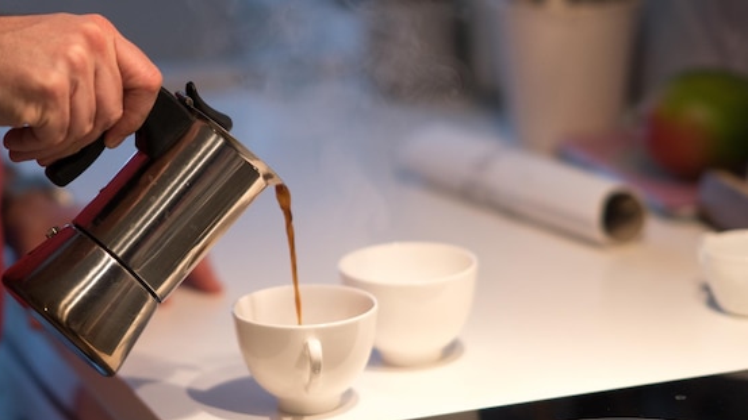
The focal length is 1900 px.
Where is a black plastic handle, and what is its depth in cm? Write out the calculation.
Pixel: (145, 139)
Edges: (48, 177), (188, 111)
Apparent size = sqrt((188 - 48)^2 + (177 - 111)^2) = 155 px
True size: about 9.0 cm
Depth = focal length * true size / apparent size = 1900 * 9.0 / 155 = 110.3 cm
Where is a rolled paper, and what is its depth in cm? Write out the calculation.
Pixel: (525, 184)
Edges: (406, 143), (641, 224)
Apparent size = sqrt((641 - 406)^2 + (224 - 143)^2) = 249 px
True size: about 20.7 cm
Depth = focal length * true size / apparent size = 1900 * 20.7 / 249 = 158.0 cm
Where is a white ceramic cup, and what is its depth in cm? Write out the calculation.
Pixel: (306, 345)
Edges: (240, 346), (374, 338)
Apparent size = sqrt((374 - 240)^2 + (346 - 338)^2) = 134 px
True size: about 7.9 cm
Depth = focal length * true size / apparent size = 1900 * 7.9 / 134 = 112.0 cm
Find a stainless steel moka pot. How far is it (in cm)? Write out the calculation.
Pixel: (138, 228)
Edges: (54, 328), (227, 118)
Apparent size = sqrt((227 - 54)^2 + (328 - 118)^2) = 272 px
True size: about 15.8 cm
Depth = focal length * true size / apparent size = 1900 * 15.8 / 272 = 110.4 cm
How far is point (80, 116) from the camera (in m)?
1.05
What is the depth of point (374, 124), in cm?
198.4
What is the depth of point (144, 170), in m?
1.10
